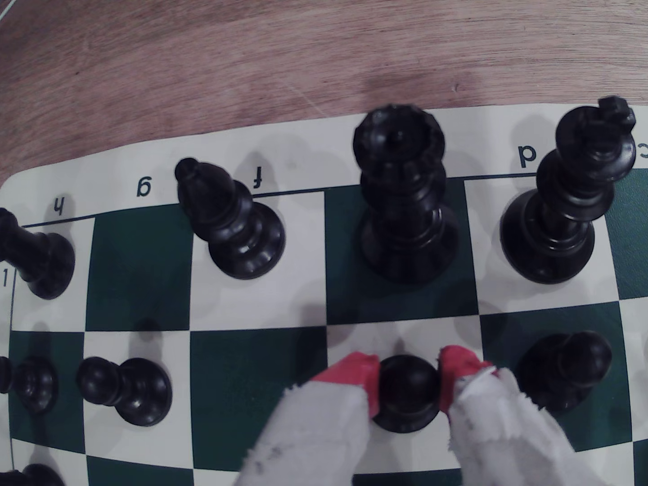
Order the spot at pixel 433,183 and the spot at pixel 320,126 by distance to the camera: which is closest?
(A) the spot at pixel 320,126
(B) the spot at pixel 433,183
(B)
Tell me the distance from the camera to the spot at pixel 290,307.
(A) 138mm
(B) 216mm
(A)
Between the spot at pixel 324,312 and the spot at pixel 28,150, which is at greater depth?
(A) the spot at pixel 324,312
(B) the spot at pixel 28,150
(B)
